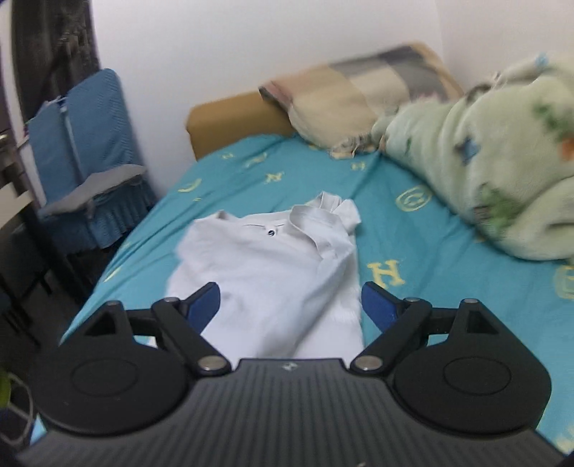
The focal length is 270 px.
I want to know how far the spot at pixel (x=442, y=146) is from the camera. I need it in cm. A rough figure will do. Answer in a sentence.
The z-distance from the camera to the spot at pixel (x=442, y=146) is 37 cm.

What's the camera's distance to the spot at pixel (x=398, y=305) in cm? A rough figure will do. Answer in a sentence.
The distance between the lens and the spot at pixel (x=398, y=305) is 9 cm.

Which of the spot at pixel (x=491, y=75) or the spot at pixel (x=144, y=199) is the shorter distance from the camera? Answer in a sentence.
Of the spot at pixel (x=491, y=75) and the spot at pixel (x=144, y=199), the one in front from the camera's view is the spot at pixel (x=491, y=75).

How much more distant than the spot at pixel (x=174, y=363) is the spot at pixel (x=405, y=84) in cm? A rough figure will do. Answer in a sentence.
Measured from the camera, the spot at pixel (x=405, y=84) sits behind the spot at pixel (x=174, y=363) by 67 cm.

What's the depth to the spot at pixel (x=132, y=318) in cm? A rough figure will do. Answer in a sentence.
The estimated depth of the spot at pixel (x=132, y=318) from the camera is 8 cm.

